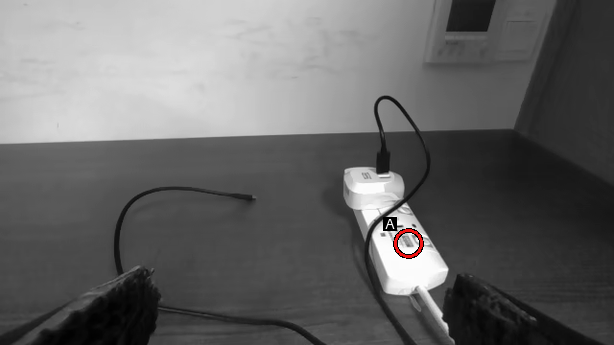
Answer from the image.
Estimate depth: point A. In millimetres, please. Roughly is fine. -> 320 mm
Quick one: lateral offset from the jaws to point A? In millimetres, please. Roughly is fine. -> 106 mm right
